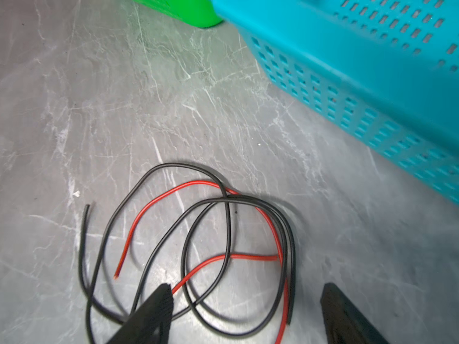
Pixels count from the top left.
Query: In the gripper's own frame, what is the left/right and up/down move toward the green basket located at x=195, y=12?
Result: You'd move 5.4 centimetres to the left and 13.3 centimetres up.
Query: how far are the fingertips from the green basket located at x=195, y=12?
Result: 22.6 centimetres from the fingertips.
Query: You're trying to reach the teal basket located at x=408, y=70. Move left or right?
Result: Going by the photo, right.
